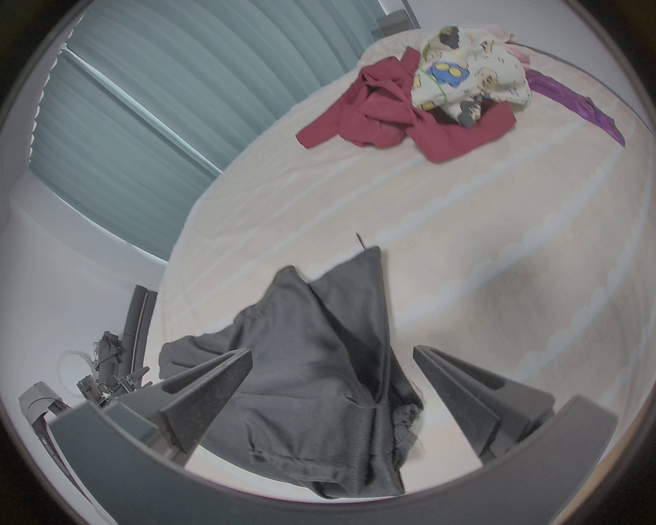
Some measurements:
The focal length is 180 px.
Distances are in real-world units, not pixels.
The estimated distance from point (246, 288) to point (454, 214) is 28.7 centimetres.
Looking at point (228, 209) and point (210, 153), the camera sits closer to point (228, 209).
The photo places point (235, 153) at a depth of 122.6 centimetres.
